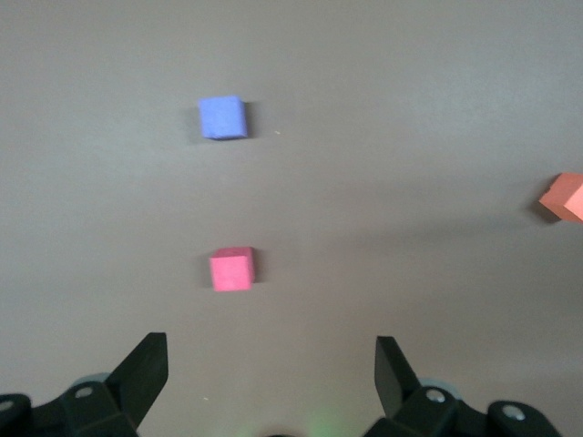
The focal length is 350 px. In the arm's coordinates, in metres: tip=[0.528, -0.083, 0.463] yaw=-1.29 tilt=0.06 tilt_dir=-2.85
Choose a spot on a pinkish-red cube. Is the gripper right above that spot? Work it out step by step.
Pinkish-red cube: at (231, 263)
Spot straight below the gripper: (288, 219)
Gap right in the image ~ -0.095 m
Gap up in the image ~ -0.064 m
Image right, in the arm's axes = (cos(yaw), sin(yaw)) = (cos(-1.29), sin(-1.29)) = (0.277, -0.961)
Image up, in the arm's axes = (-sin(yaw), cos(yaw)) = (0.961, 0.277)
Move = gap right * image right + gap up * image up = -0.095 * (0.277, -0.961) + (-0.064) * (0.961, 0.277) = (-0.088, 0.074) m
Target = tip + move = (0.528, -0.083) + (-0.088, 0.074) = (0.440, -0.009) m
Distance to move = sqrt((-0.088)**2 + 0.074**2) = 0.115 m
Lined up (within 0.02 m)? 0.115 >= 0.02, so no
